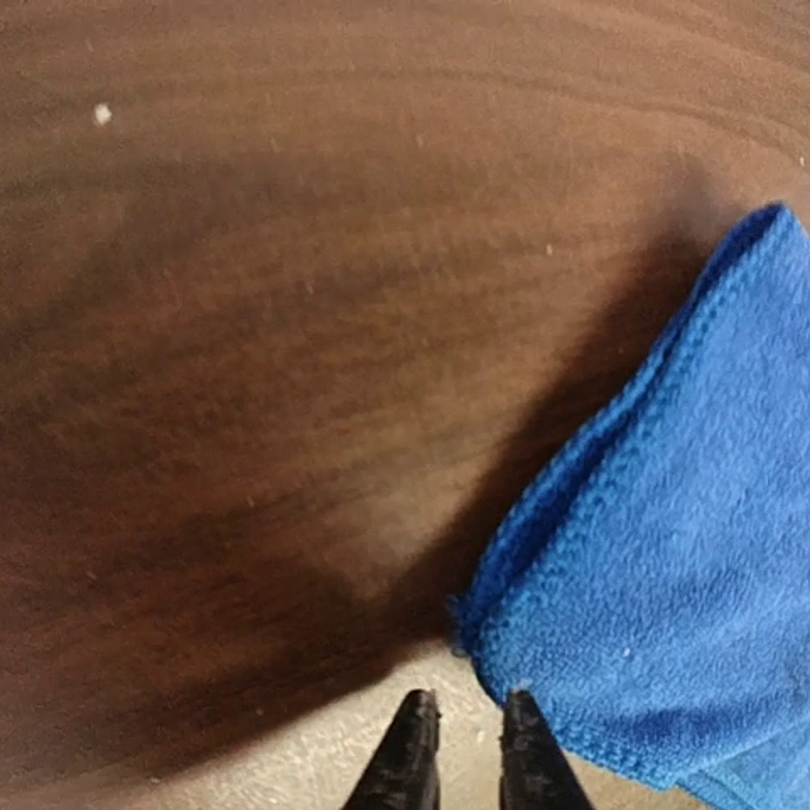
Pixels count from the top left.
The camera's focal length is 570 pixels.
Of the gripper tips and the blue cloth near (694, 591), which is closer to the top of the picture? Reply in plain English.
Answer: The blue cloth near (694, 591) is nearer the top of the picture than the gripper tips.
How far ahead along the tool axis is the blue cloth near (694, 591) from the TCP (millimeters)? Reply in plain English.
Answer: Counting only the direction the gripper points, the blue cloth near (694, 591) is ahead of the jaw tips by 35mm.
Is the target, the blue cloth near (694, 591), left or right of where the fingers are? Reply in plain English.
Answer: For alignment with the blue cloth near (694, 591), the direction of travel is right.
